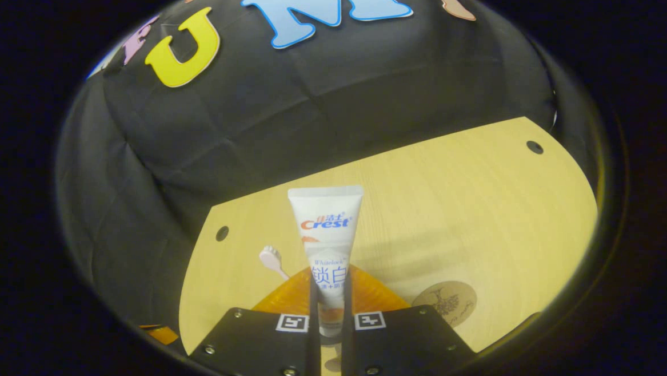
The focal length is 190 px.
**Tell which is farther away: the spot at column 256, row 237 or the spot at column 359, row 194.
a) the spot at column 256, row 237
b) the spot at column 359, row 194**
a)

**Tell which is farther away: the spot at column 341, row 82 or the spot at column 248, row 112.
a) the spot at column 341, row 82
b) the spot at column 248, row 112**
b)

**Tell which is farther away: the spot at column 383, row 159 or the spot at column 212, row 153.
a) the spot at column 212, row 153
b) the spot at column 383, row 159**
a)

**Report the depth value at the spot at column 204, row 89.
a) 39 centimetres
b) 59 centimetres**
a)

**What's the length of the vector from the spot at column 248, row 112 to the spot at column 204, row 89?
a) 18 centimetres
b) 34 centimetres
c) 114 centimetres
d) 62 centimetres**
a)

